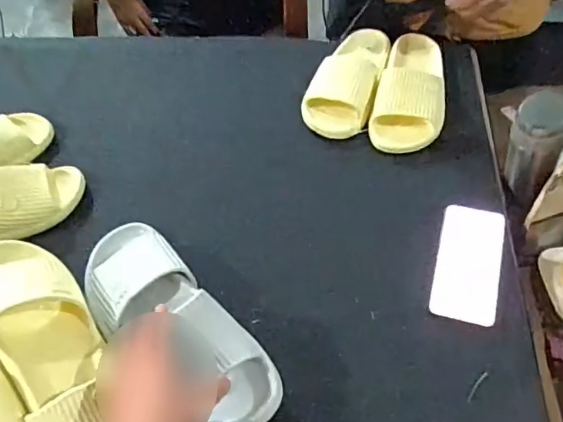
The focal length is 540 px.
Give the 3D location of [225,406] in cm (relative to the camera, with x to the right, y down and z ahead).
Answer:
(-5.5, 19.1, 53.2)

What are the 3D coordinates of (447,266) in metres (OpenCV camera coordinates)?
(0.203, 0.067, 0.663)

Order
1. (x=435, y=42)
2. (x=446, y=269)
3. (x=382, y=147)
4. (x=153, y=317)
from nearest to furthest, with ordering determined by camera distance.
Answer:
(x=153, y=317) → (x=446, y=269) → (x=382, y=147) → (x=435, y=42)

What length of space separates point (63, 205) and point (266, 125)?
32.1 cm

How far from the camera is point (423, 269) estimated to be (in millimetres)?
671

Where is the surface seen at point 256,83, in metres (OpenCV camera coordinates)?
(-0.042, -0.216, 0.920)

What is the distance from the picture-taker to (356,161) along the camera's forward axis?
0.80 metres

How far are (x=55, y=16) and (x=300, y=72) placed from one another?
214.0 centimetres

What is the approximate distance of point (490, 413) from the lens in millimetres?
566

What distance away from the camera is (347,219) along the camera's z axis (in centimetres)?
74.8

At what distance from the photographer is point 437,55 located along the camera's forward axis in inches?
35.04

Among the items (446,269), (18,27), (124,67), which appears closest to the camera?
(446,269)

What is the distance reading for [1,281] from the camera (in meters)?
0.61

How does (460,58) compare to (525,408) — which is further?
(460,58)

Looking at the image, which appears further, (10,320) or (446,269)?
(446,269)

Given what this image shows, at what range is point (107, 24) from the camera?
5.816ft

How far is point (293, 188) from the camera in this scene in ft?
2.56

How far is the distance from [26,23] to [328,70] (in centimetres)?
205.9

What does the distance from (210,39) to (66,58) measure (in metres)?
0.28

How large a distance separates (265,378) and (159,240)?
22.5 cm

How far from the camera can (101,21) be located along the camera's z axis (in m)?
1.76

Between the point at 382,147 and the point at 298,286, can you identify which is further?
the point at 382,147

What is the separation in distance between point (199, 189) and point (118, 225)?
0.12 meters
